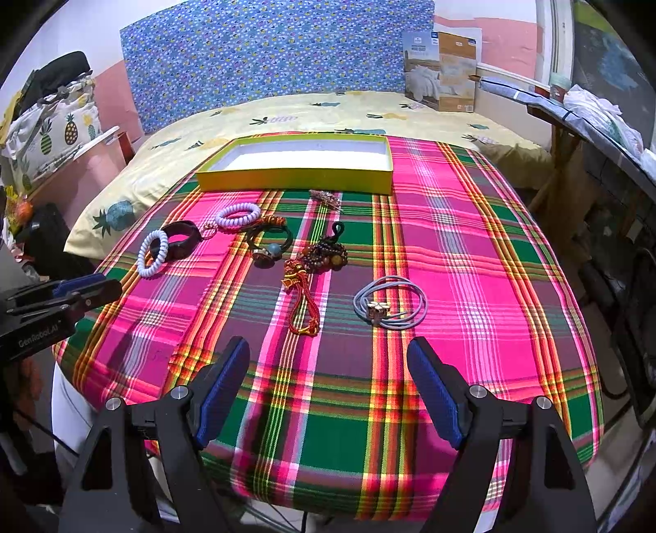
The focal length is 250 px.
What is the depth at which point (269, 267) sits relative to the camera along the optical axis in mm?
224

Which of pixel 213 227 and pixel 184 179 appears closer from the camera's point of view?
pixel 213 227

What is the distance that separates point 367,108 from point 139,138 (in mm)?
1370

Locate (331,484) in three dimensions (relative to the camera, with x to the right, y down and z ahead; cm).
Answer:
(0.3, 11.7, 10.5)

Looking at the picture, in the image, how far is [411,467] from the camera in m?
0.109

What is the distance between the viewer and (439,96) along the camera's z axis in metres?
1.052

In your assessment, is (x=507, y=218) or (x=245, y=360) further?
(x=507, y=218)

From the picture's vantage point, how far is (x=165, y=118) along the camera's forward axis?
107.4 cm

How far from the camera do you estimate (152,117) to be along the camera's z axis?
103.4cm

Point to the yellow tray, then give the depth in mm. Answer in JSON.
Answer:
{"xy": [295, 180], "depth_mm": 307}

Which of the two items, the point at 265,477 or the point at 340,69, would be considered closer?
the point at 265,477

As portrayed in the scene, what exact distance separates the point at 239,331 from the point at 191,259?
0.368 feet

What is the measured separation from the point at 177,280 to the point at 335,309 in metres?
0.157

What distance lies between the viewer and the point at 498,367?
14.7 centimetres

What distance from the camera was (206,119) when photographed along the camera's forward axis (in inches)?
40.67

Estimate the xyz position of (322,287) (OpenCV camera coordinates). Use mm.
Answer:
(-3, 10, 207)

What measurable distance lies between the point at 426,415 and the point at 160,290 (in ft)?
0.814

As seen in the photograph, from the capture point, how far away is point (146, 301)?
7.81 inches
